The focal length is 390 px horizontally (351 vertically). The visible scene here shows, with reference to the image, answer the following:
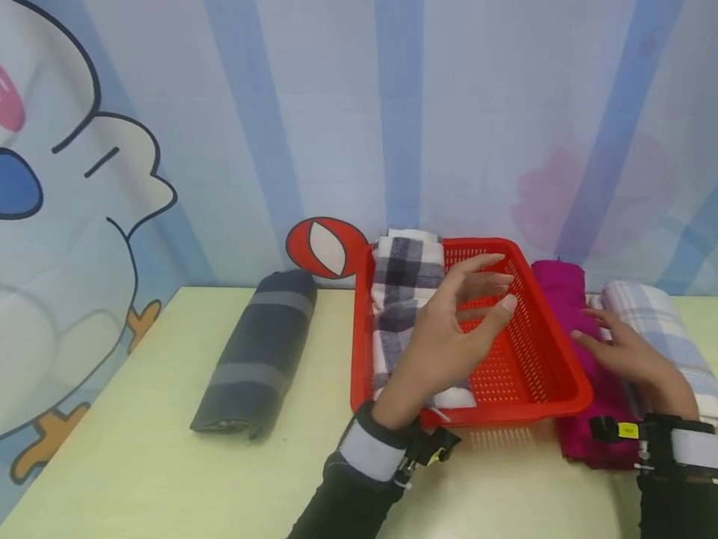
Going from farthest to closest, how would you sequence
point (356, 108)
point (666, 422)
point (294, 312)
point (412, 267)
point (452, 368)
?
point (294, 312) > point (412, 267) > point (356, 108) > point (666, 422) > point (452, 368)

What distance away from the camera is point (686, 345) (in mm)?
480

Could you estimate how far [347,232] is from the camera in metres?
0.653

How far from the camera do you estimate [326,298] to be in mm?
784

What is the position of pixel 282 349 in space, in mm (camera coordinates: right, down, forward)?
(-107, 126, 568)

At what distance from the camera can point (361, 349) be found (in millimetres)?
478

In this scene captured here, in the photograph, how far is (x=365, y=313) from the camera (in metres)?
0.529

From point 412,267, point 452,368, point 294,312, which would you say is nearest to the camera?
point 452,368

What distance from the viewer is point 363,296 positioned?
21.67 inches

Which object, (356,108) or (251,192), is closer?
(356,108)

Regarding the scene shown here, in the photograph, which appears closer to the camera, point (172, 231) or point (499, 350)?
point (499, 350)

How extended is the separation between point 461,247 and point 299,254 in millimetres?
278

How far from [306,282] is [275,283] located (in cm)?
5.2

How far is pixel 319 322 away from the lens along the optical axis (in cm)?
69.5

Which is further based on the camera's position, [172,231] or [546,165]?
[172,231]

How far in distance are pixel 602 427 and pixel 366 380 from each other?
25.8 centimetres

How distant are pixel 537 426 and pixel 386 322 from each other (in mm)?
245

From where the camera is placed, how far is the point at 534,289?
532 mm

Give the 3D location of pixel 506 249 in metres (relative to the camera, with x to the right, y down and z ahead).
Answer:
(0.240, -0.036, 0.605)

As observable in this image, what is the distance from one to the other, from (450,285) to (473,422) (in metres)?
0.165

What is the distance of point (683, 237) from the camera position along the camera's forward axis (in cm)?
56.0

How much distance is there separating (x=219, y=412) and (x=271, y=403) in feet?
0.200

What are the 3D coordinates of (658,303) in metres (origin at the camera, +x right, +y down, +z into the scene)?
(0.456, 0.058, 0.540)
